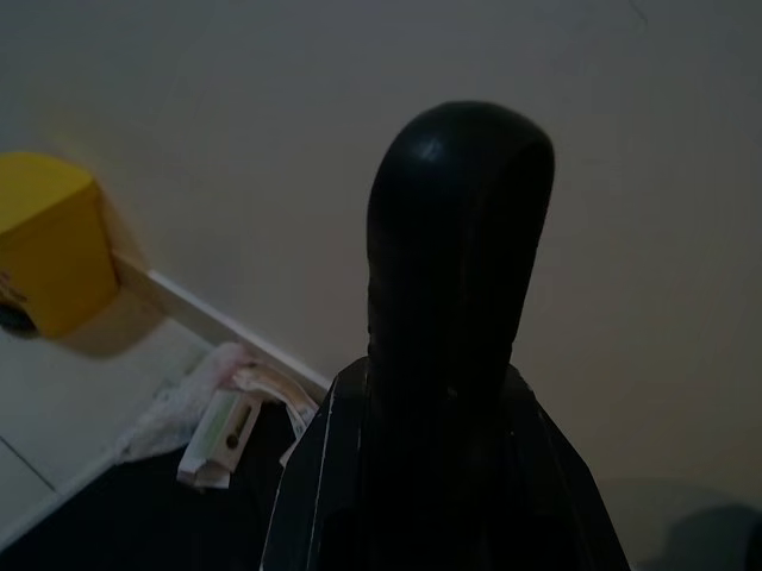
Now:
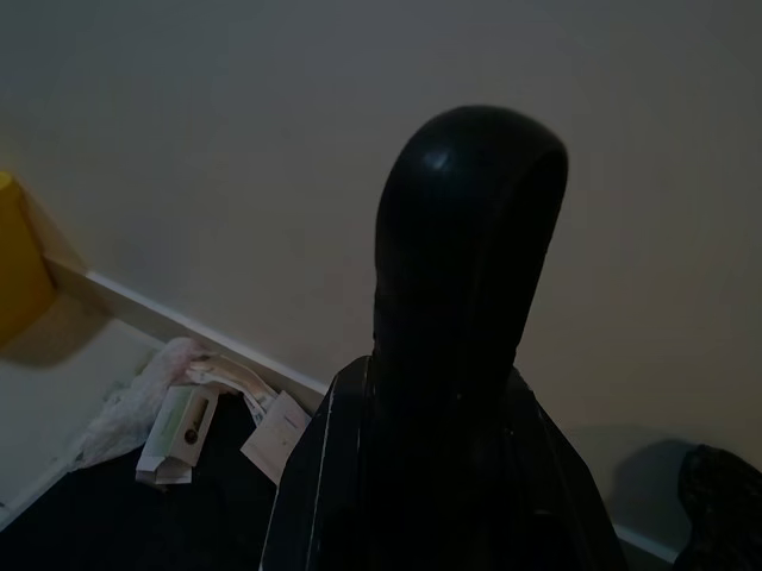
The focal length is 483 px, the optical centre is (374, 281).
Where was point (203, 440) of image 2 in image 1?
[243, 447]
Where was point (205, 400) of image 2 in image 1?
[248, 407]
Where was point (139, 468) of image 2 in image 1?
[181, 468]
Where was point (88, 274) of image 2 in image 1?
[150, 273]
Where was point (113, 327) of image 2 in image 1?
[168, 326]
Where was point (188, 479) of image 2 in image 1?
[226, 484]
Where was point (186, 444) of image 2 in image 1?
[227, 449]
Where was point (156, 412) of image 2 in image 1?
[201, 414]
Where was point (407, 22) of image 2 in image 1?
[489, 52]
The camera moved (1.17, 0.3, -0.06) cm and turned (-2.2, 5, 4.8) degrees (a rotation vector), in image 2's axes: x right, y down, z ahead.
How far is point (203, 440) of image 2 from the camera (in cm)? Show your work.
Same point in image 1: (243, 447)
Lens distortion: small
Without the rotation = (243, 447) rotated by (2.2, -5, -4.8) degrees = (213, 443)
Disparity in x = 213 − 203 = 10 px
Pixels from centre = 213 − 374 = -161 px
Depth = (focal length × move right − pixels from centre × move ahead) / disparity = (483 × 1.17 − (-161) × (-0.06)) / 10 = (565.11 − 9.66) / 10 = 555.45 / 10 = 55.5 cm
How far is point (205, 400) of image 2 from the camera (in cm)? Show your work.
Same point in image 1: (248, 407)
Lens distortion: small
Without the rotation = (248, 407) rotated by (2.2, -5, -4.8) degrees = (214, 402)
Disparity in x = 214 − 205 = 9 px, too small to triangulate
Estimated depth ≈ 57.9 cm
